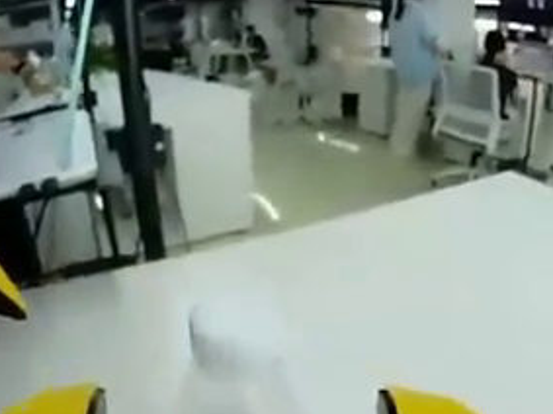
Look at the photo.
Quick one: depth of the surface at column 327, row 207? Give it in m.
2.503
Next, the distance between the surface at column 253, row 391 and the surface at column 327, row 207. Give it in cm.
238.8
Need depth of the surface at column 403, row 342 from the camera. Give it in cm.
36.7
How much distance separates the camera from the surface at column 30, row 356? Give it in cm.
32.4
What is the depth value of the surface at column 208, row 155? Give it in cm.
188.6
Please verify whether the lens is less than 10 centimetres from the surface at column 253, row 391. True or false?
false
